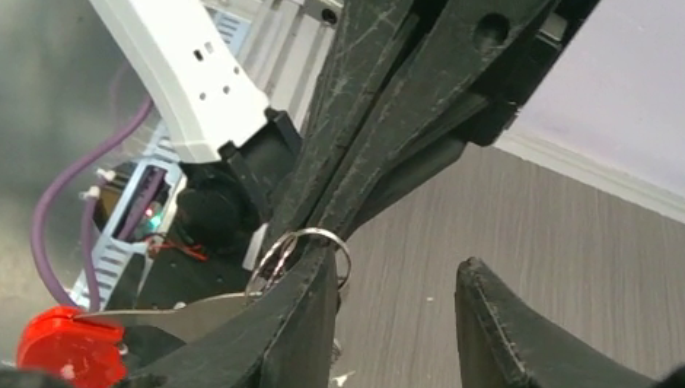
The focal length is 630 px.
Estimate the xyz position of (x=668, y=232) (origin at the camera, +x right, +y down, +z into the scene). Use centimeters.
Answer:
(40.8, 4.8, 75.1)

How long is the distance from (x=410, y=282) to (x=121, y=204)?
0.271 metres

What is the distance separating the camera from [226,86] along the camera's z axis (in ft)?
1.452

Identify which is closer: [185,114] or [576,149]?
[185,114]

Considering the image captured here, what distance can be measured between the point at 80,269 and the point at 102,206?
0.060 m

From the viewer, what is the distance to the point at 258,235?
0.588 meters

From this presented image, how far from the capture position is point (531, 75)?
0.584 feet

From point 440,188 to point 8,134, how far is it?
1.348 ft

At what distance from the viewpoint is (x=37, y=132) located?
578 millimetres

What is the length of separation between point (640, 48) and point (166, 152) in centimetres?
52.2

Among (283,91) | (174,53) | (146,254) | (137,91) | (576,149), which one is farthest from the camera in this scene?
(576,149)

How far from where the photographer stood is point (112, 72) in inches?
24.96

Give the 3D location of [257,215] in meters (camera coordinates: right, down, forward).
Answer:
(-0.060, 0.015, 0.462)

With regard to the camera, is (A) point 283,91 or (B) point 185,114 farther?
(A) point 283,91

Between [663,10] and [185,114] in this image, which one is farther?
[663,10]

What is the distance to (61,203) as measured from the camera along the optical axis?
552 mm

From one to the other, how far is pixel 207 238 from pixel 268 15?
0.309 m

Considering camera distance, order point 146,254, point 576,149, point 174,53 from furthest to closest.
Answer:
point 576,149 > point 146,254 > point 174,53

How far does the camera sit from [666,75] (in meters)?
0.701

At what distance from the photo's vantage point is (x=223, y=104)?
440 mm

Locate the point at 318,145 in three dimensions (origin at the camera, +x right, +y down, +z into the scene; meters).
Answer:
(-0.005, -0.012, 0.156)

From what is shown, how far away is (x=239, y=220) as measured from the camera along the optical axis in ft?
1.543

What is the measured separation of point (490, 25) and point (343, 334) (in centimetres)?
45.0
